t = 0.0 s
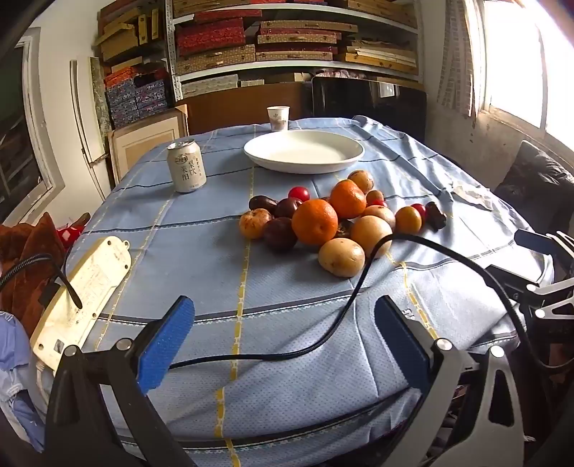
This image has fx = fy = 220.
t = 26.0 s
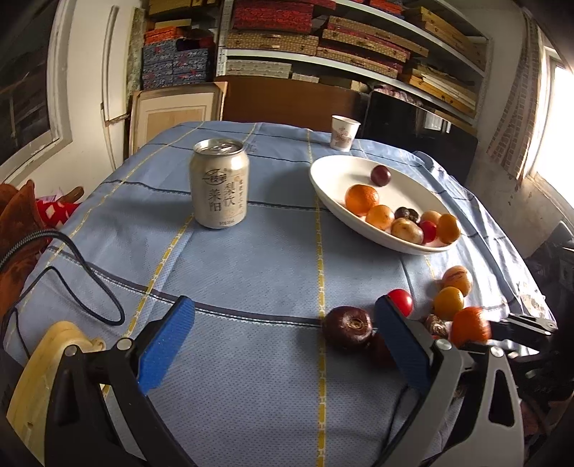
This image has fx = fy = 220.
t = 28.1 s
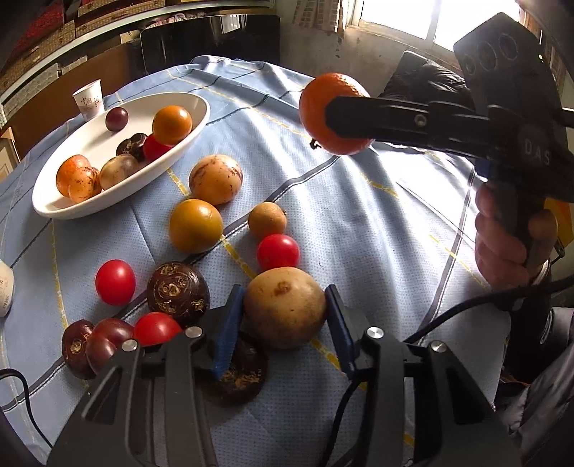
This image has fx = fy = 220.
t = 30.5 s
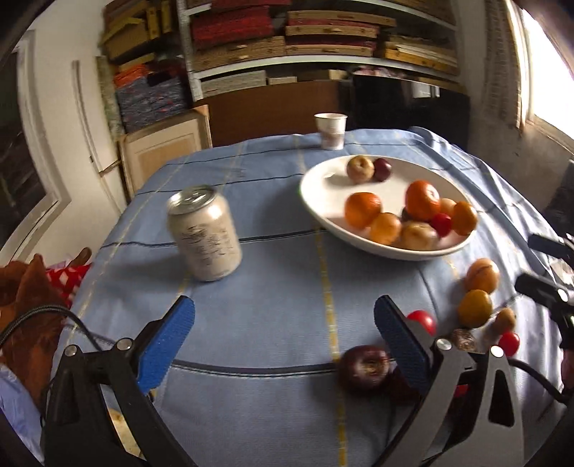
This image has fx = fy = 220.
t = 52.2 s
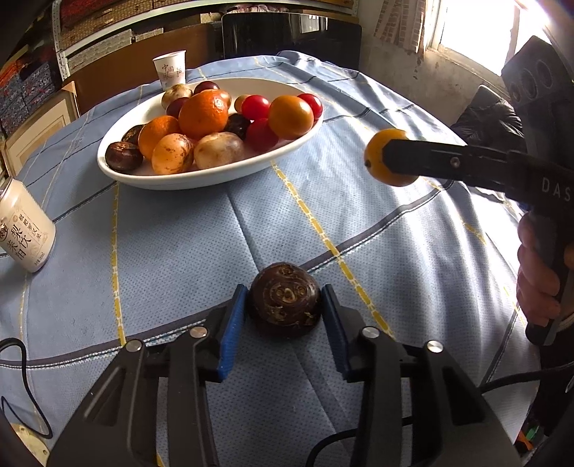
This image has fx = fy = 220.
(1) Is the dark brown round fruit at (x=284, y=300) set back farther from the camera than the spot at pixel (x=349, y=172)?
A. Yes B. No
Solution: B
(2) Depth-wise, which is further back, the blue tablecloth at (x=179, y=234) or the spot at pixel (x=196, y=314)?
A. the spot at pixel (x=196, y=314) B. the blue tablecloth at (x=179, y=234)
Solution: B
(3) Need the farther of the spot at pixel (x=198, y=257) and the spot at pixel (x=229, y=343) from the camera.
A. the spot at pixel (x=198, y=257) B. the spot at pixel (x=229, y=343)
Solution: A
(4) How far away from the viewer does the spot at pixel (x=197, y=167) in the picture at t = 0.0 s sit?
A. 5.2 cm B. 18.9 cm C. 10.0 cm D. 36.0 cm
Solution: D
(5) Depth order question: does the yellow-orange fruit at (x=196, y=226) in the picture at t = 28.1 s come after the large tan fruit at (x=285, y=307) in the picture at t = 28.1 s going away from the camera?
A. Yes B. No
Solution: A
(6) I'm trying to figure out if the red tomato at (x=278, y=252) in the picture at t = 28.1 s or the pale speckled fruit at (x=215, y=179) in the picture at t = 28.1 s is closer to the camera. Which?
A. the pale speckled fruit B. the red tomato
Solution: B
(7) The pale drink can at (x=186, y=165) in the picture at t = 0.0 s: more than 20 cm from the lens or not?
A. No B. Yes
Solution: B
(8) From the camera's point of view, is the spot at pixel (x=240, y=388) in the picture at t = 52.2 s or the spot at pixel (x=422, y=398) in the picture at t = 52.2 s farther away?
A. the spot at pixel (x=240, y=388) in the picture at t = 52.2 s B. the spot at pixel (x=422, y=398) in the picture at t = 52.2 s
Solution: A
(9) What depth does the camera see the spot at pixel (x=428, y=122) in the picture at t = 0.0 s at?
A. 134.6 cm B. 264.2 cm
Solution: A
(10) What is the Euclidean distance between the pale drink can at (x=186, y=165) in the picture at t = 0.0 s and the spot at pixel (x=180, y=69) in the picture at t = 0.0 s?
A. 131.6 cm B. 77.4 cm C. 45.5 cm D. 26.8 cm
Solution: A
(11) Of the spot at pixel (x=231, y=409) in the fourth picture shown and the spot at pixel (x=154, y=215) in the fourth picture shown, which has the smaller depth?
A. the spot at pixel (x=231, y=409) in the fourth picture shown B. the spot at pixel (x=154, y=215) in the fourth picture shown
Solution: A
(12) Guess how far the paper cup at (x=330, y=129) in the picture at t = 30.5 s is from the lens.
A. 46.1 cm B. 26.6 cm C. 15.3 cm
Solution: A
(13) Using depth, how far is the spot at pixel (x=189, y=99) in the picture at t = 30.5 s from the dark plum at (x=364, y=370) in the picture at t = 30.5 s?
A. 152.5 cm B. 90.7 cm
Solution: A
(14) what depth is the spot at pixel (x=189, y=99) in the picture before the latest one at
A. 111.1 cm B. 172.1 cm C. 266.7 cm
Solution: A
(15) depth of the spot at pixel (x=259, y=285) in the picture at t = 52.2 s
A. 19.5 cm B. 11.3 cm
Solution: B
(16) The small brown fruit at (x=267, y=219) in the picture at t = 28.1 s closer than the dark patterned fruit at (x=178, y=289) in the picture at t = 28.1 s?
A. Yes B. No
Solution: B
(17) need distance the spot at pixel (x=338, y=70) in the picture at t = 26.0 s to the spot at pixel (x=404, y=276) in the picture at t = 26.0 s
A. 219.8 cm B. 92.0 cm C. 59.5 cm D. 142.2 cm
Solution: D
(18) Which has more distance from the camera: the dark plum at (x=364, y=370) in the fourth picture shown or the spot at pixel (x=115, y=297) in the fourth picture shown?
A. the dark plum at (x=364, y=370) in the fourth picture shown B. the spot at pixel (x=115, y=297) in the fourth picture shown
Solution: B
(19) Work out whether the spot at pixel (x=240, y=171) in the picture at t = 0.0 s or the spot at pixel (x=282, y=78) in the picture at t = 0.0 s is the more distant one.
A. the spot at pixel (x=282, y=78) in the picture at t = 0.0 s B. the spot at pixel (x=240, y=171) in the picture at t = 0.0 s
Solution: A
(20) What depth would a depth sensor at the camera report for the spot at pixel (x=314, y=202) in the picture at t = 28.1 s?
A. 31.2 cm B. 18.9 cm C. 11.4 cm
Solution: B
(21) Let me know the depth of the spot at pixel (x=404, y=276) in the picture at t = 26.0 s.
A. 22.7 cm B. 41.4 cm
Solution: A
